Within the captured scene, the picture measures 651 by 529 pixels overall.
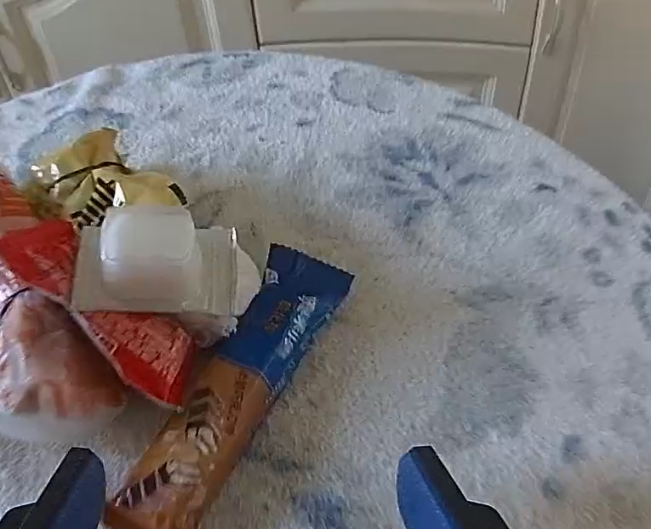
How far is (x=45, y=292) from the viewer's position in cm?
13.2

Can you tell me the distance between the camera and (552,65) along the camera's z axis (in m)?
0.700

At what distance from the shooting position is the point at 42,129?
0.874 feet

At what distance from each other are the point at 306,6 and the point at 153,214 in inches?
23.14

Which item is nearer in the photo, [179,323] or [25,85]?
[179,323]

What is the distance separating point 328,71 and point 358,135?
0.217ft

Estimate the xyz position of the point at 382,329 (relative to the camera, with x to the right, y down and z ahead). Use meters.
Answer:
(0.019, 0.021, 0.173)

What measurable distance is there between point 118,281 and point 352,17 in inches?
24.48

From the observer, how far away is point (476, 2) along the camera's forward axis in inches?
24.80

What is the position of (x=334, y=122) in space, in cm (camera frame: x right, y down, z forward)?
(0.6, -6.9, 25.0)

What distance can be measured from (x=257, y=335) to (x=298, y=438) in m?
0.033

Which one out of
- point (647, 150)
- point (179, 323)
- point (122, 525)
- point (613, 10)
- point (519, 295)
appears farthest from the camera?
point (647, 150)

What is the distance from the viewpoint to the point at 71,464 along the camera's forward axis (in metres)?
0.097

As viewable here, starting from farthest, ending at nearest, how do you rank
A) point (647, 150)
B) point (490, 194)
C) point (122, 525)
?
point (647, 150), point (490, 194), point (122, 525)

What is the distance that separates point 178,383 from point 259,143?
0.136m

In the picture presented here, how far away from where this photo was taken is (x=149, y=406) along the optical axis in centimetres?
15.6

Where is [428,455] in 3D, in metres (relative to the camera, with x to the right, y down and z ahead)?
(0.024, 0.041, 0.109)

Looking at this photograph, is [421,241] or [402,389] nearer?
[402,389]

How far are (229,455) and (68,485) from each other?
0.052 metres

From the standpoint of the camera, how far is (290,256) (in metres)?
0.181

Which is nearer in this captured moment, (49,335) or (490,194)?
(49,335)

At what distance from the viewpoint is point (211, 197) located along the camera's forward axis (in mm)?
218

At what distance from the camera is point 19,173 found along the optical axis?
242 millimetres
